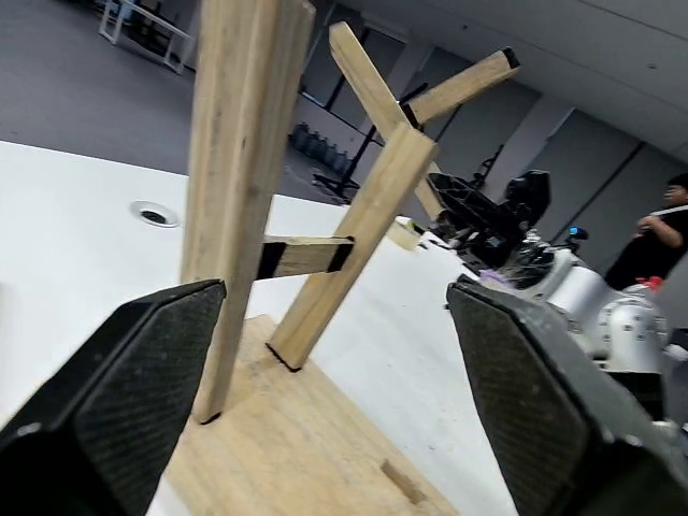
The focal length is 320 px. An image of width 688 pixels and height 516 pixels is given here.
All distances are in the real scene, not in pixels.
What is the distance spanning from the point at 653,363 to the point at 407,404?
0.233 meters

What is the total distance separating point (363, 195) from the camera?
0.266m

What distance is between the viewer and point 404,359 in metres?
0.446

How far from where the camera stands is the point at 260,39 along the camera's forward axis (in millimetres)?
122

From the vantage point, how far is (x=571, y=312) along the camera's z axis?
1.076 ft

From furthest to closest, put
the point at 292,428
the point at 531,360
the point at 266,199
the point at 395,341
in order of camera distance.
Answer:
the point at 395,341 > the point at 292,428 > the point at 266,199 > the point at 531,360

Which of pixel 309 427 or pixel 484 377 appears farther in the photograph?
pixel 309 427

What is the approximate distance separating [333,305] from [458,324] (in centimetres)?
19.5

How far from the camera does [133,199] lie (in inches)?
16.24

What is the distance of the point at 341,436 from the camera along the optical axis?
271 mm

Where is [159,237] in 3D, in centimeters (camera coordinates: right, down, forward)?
(-21.5, -4.5, 37.8)

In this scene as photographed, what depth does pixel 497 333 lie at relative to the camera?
0.232 ft

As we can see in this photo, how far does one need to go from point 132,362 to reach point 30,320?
0.788 feet

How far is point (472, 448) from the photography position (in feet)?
1.207

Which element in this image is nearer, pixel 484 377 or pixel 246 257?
pixel 484 377

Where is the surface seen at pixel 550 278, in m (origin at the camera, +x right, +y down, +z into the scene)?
(0.211, 0.003, 0.336)

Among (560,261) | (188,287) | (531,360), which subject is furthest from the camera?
(560,261)

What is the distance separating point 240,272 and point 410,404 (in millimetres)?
280

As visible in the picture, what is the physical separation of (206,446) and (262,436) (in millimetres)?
39

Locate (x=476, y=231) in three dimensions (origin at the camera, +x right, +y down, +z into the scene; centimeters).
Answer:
(12.9, -4.4, 32.1)

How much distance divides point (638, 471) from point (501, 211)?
0.312 m

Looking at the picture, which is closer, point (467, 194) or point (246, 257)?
point (246, 257)

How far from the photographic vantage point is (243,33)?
0.403 feet
